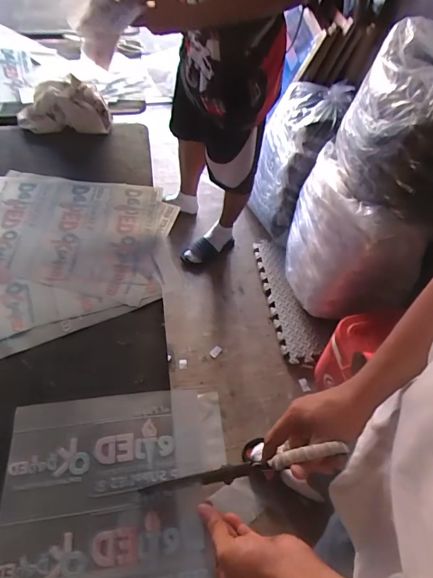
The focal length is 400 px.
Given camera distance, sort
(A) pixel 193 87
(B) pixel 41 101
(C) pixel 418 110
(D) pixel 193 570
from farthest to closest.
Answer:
(A) pixel 193 87 → (C) pixel 418 110 → (B) pixel 41 101 → (D) pixel 193 570

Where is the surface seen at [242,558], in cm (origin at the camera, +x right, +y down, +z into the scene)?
(2.4, 24.9, 36.6)

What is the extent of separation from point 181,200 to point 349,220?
31.86 inches

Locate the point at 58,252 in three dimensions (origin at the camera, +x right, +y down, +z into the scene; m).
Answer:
(-0.262, -0.060, 0.657)

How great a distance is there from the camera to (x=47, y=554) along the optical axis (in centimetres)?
41.9

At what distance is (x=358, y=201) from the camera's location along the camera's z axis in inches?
48.03

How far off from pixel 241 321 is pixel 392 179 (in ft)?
2.335

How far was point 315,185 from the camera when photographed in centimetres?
136.7

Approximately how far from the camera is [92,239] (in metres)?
0.684

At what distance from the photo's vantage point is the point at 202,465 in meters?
1.212

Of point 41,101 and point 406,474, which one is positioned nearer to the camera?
point 406,474

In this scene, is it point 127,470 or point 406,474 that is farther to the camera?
point 127,470

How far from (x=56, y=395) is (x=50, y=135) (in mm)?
600

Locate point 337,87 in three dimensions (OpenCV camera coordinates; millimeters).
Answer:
(506, -840, 1653)

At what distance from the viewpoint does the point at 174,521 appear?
1.419 feet

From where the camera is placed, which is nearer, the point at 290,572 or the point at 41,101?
the point at 290,572

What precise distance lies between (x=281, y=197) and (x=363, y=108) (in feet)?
1.553

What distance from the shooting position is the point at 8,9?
119.2 centimetres

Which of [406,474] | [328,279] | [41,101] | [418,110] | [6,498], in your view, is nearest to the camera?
[406,474]

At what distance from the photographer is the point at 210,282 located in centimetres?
162.5

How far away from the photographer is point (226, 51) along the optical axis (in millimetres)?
979

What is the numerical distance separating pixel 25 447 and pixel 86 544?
13.5 centimetres

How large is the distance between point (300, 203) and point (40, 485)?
131.3 cm
